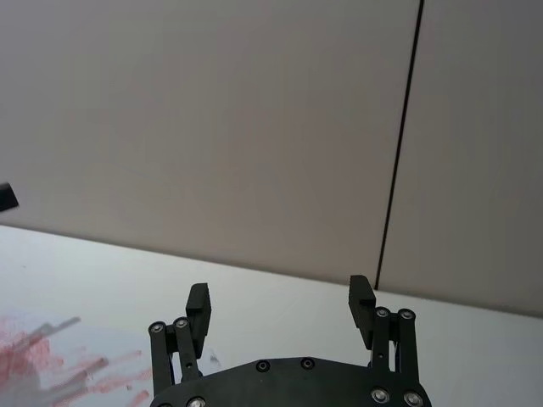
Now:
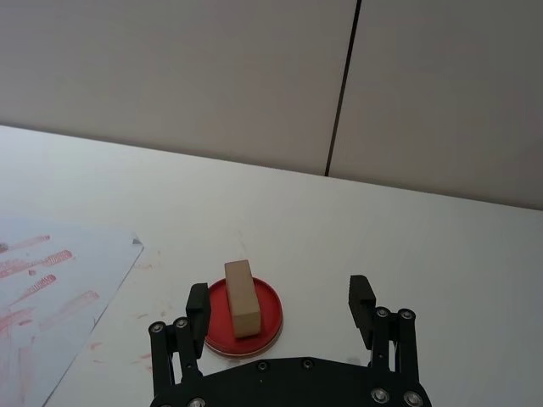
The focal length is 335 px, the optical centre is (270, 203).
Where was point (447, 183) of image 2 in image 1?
[494, 299]
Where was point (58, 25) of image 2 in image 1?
[155, 170]
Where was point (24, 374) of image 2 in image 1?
out of view
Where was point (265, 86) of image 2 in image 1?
[319, 216]
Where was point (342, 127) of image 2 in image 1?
[388, 249]
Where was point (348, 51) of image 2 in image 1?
[390, 190]
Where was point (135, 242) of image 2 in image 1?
[212, 358]
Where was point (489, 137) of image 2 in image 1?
[529, 260]
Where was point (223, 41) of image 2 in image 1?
[284, 183]
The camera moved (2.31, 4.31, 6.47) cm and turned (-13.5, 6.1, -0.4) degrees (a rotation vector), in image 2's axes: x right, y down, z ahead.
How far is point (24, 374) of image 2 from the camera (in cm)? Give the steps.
Match in image 1: out of view, so can't triangulate
Depth ≈ 21.8 cm
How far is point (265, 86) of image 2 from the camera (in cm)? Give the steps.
Match in image 1: (319, 216)
Lens distortion: small
With the camera's turn undone = (319, 216) rotated by (13.5, -6.1, 0.4) degrees = (284, 137)
Disparity in y = 137 - 86 = 51 px
Pixels from centre = 137 - 203 = -66 px
Depth = (focal length × move down - pixels from centre × move ahead) / disparity = (335 × 4.31 - (-66) × 6.47) / 51 = (1443.85 - (-427.02)) / 51 = 1870.87 / 51 = 36.7 cm
